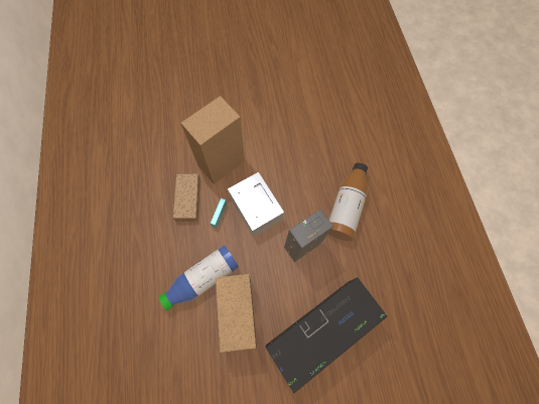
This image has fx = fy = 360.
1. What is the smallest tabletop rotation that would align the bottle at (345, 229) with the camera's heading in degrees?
18
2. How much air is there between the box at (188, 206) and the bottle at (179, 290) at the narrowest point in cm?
7.7
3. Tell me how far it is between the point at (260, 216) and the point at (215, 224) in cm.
9.4
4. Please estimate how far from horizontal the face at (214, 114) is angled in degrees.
0
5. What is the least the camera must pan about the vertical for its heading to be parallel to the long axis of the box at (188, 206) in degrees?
5
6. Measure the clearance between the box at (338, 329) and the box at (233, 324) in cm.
1.5
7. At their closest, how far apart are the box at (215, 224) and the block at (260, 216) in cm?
1.1
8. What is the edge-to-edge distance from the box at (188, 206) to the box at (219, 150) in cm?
1.4
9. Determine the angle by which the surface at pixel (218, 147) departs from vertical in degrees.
0
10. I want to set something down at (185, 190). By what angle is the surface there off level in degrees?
0
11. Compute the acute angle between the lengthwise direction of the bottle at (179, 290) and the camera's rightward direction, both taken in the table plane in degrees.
35
